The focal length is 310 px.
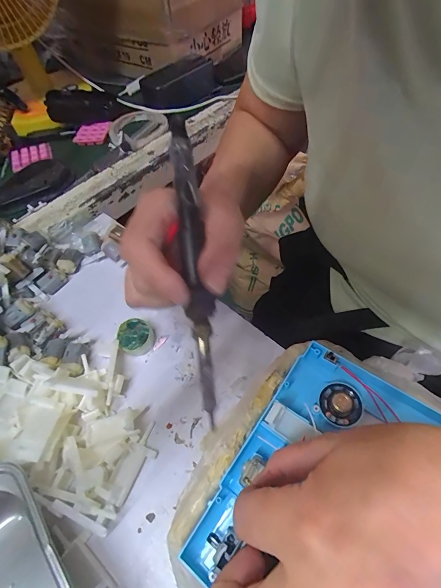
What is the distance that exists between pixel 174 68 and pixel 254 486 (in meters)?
0.636

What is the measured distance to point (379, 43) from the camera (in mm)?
178

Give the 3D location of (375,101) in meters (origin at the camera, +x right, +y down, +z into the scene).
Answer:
(0.097, -0.120, 0.193)

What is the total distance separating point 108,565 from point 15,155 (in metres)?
0.536

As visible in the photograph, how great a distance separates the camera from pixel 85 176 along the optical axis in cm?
43.6

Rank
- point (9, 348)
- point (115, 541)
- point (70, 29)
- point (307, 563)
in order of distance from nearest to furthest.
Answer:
point (307, 563) → point (115, 541) → point (9, 348) → point (70, 29)

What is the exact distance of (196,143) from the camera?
1.562 ft

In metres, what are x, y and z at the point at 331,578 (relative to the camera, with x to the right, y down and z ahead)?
(0.037, 0.096, 0.105)

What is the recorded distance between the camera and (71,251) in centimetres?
35.2

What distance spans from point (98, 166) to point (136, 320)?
26.9 centimetres

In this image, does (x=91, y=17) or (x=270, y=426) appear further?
(x=91, y=17)

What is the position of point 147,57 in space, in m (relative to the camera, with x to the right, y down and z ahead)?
(-0.131, -0.427, 0.559)

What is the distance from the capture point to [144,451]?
0.801 feet

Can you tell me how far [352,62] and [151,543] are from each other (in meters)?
0.345

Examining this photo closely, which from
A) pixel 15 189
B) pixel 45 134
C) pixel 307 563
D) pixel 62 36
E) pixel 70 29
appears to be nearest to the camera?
pixel 307 563

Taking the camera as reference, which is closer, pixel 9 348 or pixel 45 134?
pixel 9 348

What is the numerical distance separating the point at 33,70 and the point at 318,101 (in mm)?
559

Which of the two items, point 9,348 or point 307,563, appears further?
point 9,348

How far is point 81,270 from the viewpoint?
35.4 cm

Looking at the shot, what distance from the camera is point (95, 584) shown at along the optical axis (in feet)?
0.646

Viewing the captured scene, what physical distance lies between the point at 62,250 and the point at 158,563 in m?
0.310

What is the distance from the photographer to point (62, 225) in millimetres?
381

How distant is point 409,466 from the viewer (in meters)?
0.119
